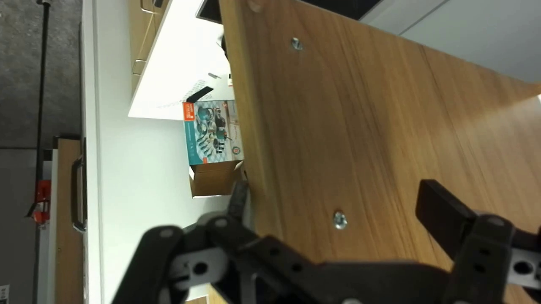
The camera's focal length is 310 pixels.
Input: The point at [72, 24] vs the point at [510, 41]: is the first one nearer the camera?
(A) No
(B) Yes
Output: A
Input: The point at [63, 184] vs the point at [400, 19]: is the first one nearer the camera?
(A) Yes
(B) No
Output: B
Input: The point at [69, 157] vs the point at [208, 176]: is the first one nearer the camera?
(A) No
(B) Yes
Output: A
